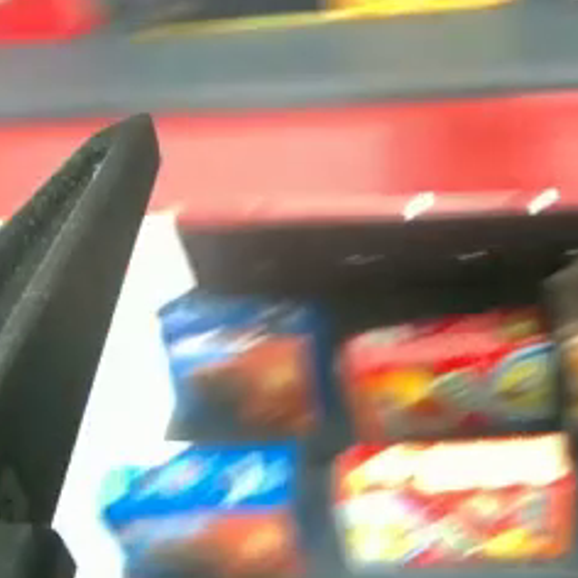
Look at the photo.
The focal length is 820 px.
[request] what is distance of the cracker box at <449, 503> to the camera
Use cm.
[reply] Maybe 54.7 cm.
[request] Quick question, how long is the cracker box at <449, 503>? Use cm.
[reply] It measures roughly 16.2 cm.
